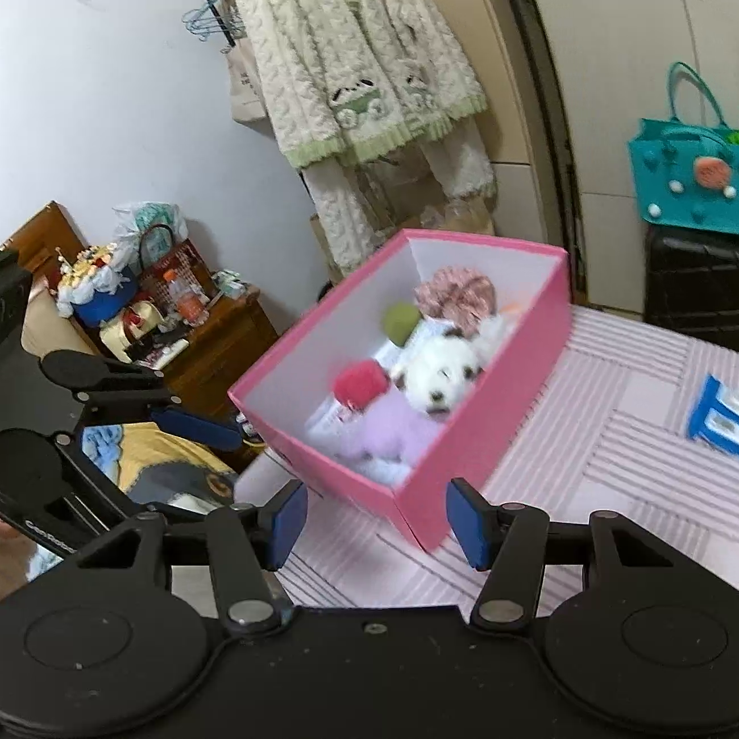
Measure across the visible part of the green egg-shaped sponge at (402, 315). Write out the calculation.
Real size: about 4.7 cm
Edges: (389, 338), (410, 303)
Size in pixels = sqrt((410 - 389)^2 + (338 - 303)^2) = 41 px
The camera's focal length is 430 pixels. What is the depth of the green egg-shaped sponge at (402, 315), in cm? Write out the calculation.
Depth = focal length * real size / size in pixels = 430 * 4.7 / 41 = 49.3 cm
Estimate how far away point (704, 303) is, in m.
0.703
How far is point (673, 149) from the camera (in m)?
0.559
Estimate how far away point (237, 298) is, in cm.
112.4
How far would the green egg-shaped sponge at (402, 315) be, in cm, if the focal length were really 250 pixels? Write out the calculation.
Depth = focal length * real size / size in pixels = 250 * 4.7 / 41 = 28.7 cm
